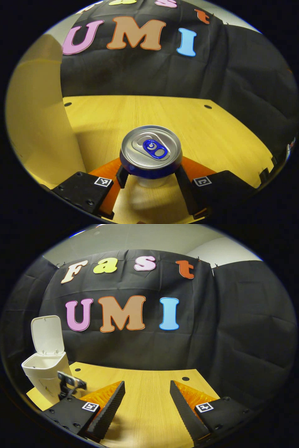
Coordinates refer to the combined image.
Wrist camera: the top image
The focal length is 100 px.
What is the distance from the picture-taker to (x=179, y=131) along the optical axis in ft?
1.022

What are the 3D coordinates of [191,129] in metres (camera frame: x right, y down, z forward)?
(0.153, 0.071, 0.329)

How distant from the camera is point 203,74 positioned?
0.543 m

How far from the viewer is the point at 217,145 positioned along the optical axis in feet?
0.830

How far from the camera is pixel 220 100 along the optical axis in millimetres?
583

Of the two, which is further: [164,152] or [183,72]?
[183,72]

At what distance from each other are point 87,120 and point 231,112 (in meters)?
0.932

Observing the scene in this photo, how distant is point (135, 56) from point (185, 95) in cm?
44.5

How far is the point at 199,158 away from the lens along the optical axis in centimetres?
20.8

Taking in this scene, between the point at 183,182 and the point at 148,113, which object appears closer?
the point at 183,182

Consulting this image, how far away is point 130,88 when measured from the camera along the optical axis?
2.016 feet

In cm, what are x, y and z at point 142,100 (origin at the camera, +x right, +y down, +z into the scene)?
(-3.9, -7.1, 53.5)

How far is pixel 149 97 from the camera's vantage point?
58.1cm

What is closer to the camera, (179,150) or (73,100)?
(179,150)

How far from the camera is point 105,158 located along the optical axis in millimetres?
190

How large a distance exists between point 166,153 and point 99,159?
0.605 ft

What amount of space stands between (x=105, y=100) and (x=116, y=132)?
296mm
